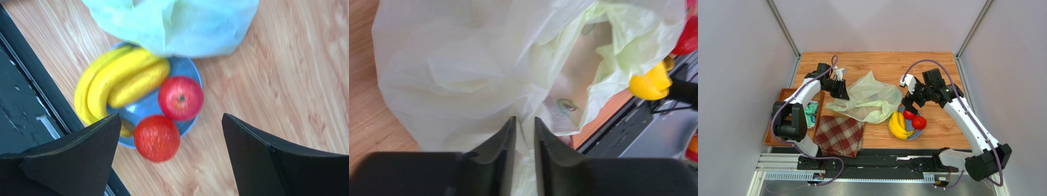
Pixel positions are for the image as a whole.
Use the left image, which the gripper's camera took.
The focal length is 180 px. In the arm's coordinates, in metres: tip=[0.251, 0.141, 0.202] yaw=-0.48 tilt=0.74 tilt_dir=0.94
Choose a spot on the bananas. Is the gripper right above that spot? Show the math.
Bananas: pixel (118, 83)
Spot straight below the gripper: (160, 94)
Gap right in the picture ≈ -0.063 m
Gap up in the picture ≈ 0.021 m
Picture right, in the arm's axes = (cos(yaw), sin(yaw)) = (cos(-0.48), sin(-0.48)) = (0.887, -0.462)
Picture up, in the arm's axes = (-sin(yaw), cos(yaw)) = (0.462, 0.887)
Move = gap right * picture right + gap up * picture up = -0.063 * (0.887, -0.462) + 0.021 * (0.462, 0.887) = (-0.046, 0.048) m
Goal = tip + move = (0.251, 0.141) + (-0.046, 0.048) = (0.205, 0.189) m
Length of the move = sqrt((-0.046)^2 + 0.048^2) = 0.066 m
Lined up (within 0.02 m)? 0.066 >= 0.02, so no
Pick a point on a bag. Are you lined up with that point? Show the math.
Bag: pixel (176, 22)
Spot straight below the gripper: (160, 94)
Gap right in the picture ≈ 0.021 m
Gap up in the picture ≈ 0.103 m
Picture right, in the arm's axes = (cos(yaw), sin(yaw)) = (cos(-0.48), sin(-0.48)) = (0.887, -0.462)
Picture up, in the arm's axes = (-sin(yaw), cos(yaw)) = (0.462, 0.887)
Move = gap right * picture right + gap up * picture up = 0.021 * (0.887, -0.462) + 0.103 * (0.462, 0.887) = (0.066, 0.082) m
Goal = tip + move = (0.251, 0.141) + (0.066, 0.082) = (0.317, 0.223) m
Length of the move = sqrt(0.066^2 + 0.082^2) = 0.105 m
Lined up (within 0.02 m)? 0.105 >= 0.02, so no
